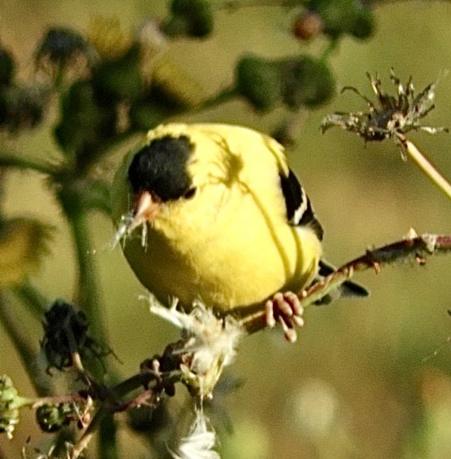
Question: Could you estimate how far the thistle flower head located at (387, 111) is from the camera?
Answer: 39.4cm.

Question: What's the distance to the bird located at (219, 221) from the camera position?
Answer: 48.7cm.

Question: Quick one: depth of the spot at (181, 257)?
Answer: 49.0cm.

Question: For this image, determine the depth of the spot at (101, 361).
Answer: 44.5cm.

Question: Say the depth of the spot at (77, 90).
Answer: 51.2cm.

Question: Say how far the thistle flower head located at (387, 111) is from the bird located at (219, 221).
Answer: 10.5cm.

Question: Check: the spot at (67, 208) nearer than 21cm to camera? True or false?
Answer: False.

